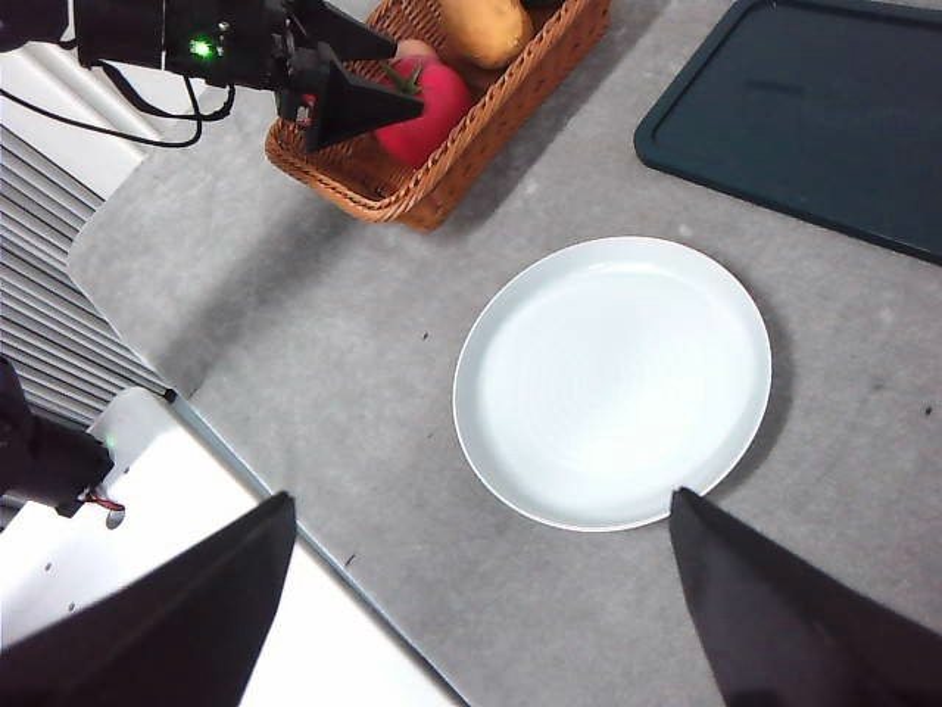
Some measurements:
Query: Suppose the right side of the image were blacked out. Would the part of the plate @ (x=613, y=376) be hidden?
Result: Yes
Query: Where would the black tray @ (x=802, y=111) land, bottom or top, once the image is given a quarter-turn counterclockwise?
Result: Top
